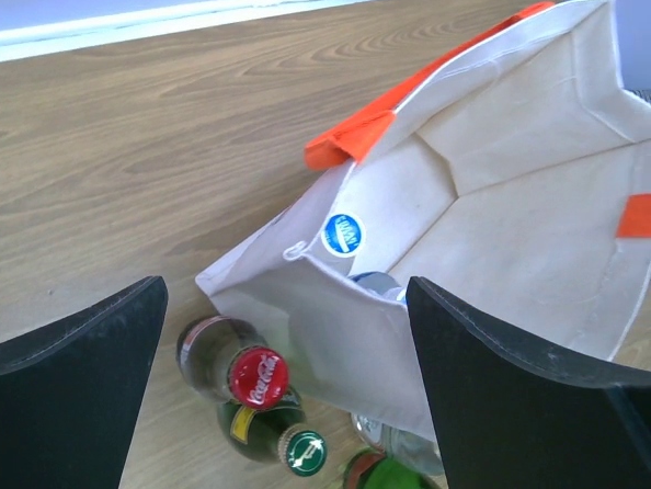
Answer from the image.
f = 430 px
The fingertips would draw even with the orange handle at (350, 138) after a forward move of 0.096 m.
From the fingertips, the distance to the green bottle at (272, 434) comes to 0.175 m.
To be level with the canvas bag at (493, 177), the gripper must still advance 0.264 m.
Compared with the fingertips, the white baseboard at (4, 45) sits off to the side by 0.287 m left.
